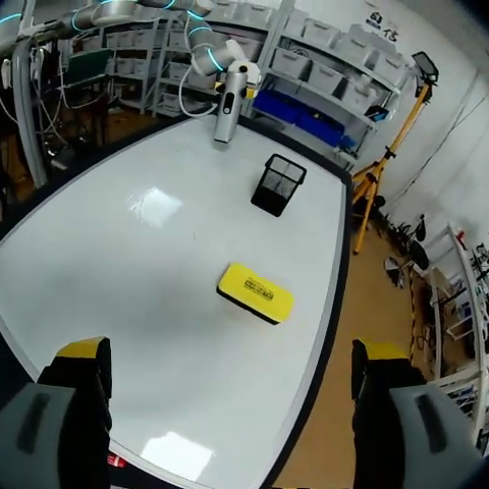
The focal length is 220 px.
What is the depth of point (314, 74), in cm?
126.0
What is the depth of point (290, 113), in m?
1.57
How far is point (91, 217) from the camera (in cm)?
32.6
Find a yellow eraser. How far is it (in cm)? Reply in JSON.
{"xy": [254, 292], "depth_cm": 29.9}
